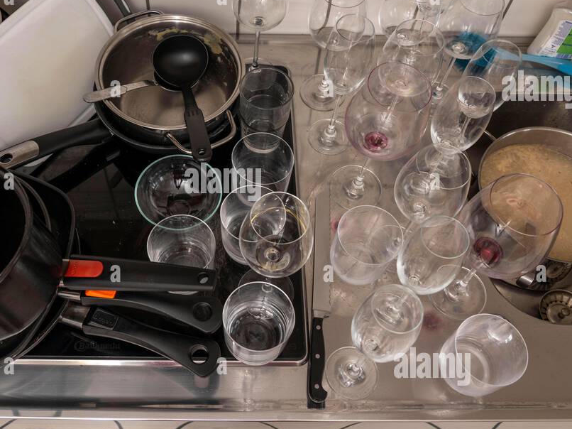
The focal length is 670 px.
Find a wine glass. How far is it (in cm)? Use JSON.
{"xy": [382, 127], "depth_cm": 96.6}
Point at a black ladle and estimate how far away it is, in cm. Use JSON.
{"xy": [183, 77], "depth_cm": 93.4}
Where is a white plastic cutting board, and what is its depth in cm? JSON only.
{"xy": [35, 64], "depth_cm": 93.0}
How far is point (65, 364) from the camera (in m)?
0.835
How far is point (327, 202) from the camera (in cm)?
95.0
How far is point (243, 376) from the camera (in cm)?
83.3
